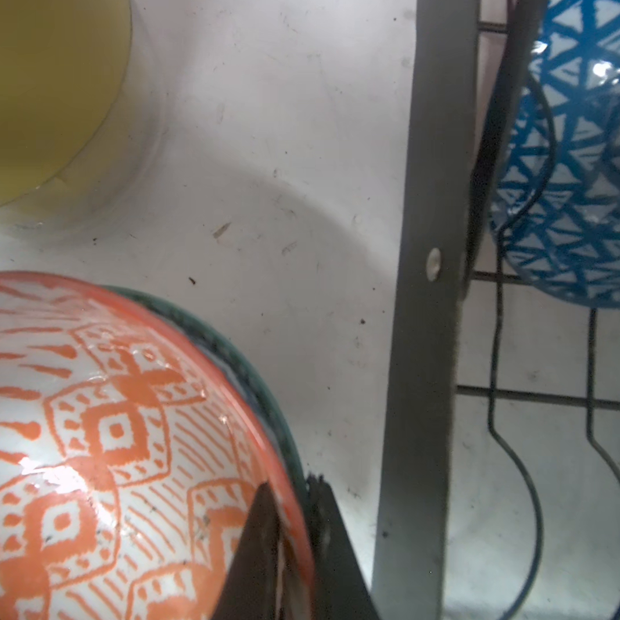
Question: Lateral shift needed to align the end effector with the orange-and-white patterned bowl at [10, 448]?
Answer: 8.2 cm left

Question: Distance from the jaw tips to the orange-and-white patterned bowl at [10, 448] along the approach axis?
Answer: roughly 2.2 cm

